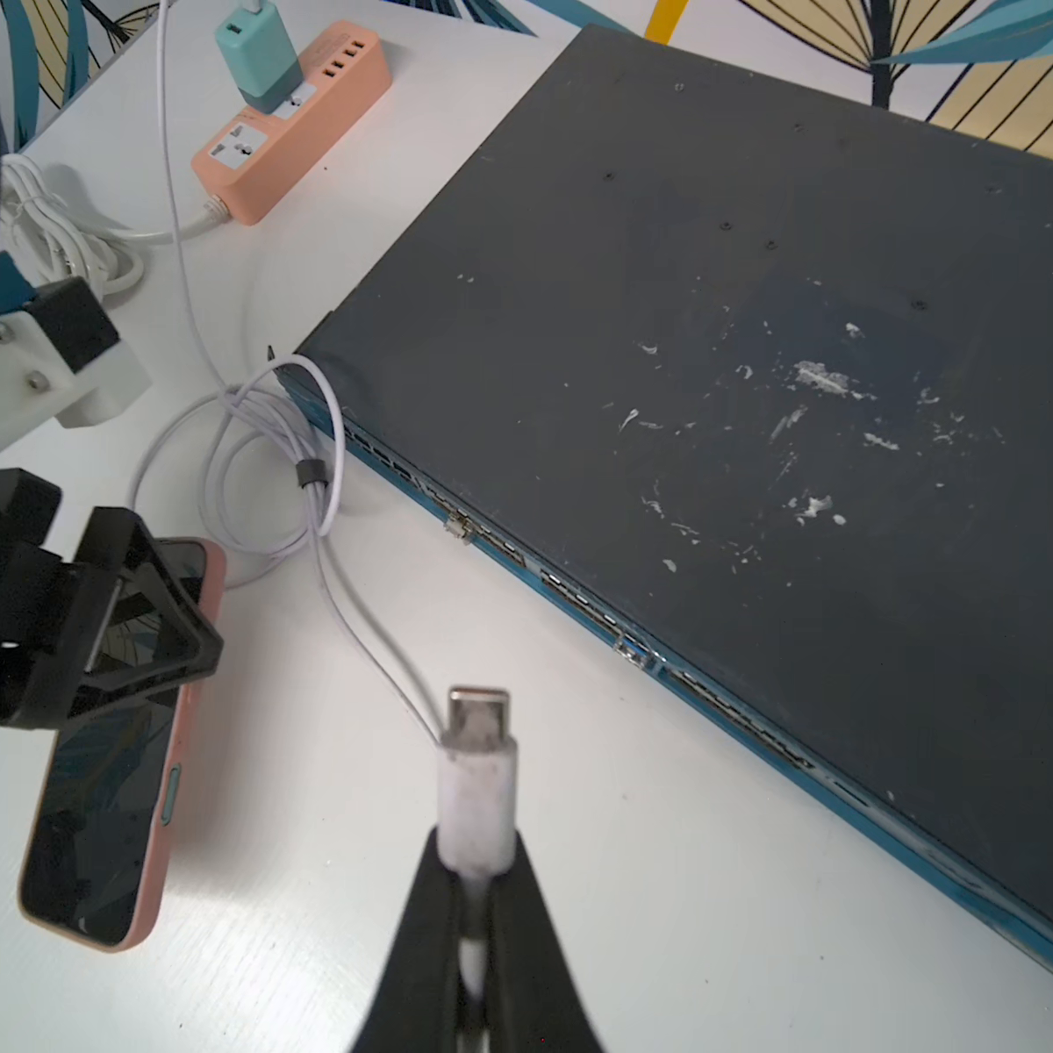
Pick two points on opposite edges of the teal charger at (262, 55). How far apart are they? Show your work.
True size ≈ 4.4 cm
Edges: (230, 71), (291, 42)
Apparent size = sqrt((291 - 230)^2 + (71 - 42)^2) = 68 px
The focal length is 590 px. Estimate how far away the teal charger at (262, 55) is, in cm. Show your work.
Distance from the camera = focal length * true size / apparent size = 590 * 4.4 / 68 = 38.2 cm
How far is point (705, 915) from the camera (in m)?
0.23
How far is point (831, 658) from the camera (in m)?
0.22
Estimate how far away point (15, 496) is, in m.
0.17
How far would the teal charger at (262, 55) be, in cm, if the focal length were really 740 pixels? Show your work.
Distance from the camera = focal length * true size / apparent size = 740 * 4.4 / 68 = 47.9 cm
